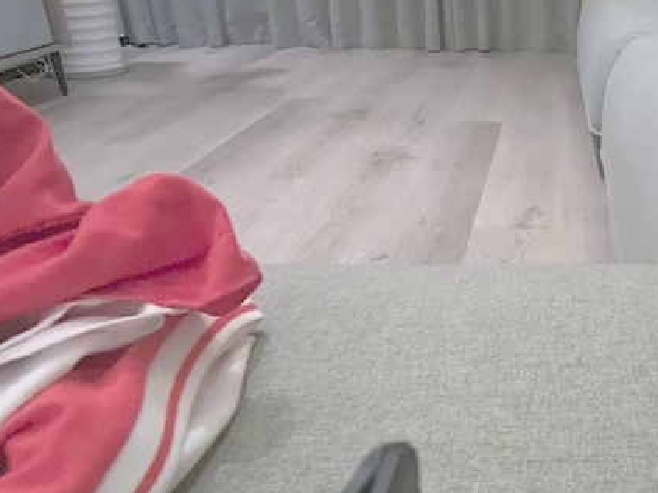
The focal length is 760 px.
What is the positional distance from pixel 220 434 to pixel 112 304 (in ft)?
0.18

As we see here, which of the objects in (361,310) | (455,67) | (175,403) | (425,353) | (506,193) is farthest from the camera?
(455,67)

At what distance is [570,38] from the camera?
137.40 inches

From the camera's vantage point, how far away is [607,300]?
1.109 feet

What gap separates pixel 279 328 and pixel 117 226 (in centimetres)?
10.5

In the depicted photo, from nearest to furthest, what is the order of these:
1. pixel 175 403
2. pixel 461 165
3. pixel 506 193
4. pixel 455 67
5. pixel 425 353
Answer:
pixel 175 403 → pixel 425 353 → pixel 506 193 → pixel 461 165 → pixel 455 67

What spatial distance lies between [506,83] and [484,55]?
0.67 metres

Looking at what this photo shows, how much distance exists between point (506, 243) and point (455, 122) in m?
0.99

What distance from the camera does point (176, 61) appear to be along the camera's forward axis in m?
3.57

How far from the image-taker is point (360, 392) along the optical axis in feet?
0.94

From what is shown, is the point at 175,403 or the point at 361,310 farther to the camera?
the point at 361,310

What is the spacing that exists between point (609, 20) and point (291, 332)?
179.2cm

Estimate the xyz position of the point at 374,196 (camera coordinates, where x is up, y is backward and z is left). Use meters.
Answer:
(0.108, -1.757, -0.101)

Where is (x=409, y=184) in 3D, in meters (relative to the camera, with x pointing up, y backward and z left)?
(0.144, -1.827, -0.185)

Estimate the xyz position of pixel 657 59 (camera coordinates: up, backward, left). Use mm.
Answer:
(300, -1167, -499)

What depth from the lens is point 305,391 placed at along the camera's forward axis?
11.55 inches

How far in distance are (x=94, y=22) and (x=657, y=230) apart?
2.81 m

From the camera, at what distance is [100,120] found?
2616 millimetres

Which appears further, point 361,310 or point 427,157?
point 427,157

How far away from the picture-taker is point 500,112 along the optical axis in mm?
2447

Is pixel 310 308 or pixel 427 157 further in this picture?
pixel 427 157

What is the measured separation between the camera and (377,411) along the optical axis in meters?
0.27

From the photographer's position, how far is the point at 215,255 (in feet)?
0.89
